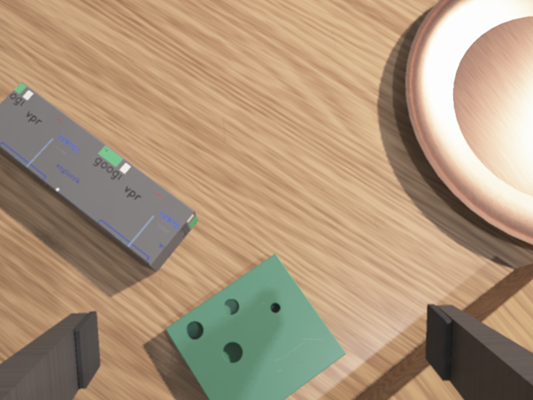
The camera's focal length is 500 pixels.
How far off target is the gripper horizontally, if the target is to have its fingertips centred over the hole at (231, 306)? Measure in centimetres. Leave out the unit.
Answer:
2.3
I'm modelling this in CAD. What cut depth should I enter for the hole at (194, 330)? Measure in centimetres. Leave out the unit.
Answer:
1.0
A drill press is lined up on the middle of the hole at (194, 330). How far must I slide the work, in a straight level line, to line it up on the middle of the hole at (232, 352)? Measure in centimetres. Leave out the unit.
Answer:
2.3
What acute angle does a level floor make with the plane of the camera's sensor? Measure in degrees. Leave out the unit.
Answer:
17
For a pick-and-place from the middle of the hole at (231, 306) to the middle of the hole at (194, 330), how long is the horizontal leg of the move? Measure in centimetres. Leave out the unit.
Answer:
2.3
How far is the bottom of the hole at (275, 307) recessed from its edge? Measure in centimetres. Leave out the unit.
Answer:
1.0
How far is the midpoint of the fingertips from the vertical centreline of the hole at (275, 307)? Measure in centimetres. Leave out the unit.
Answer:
2.0
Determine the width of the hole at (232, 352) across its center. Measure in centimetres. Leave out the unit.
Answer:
1.1
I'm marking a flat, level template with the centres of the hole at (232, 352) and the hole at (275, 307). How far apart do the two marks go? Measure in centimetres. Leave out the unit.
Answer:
3.3
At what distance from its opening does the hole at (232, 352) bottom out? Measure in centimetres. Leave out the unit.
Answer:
0.7
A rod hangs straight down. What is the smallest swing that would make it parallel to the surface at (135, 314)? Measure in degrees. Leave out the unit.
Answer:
90
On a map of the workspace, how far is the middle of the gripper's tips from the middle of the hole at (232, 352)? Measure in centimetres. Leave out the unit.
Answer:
1.5
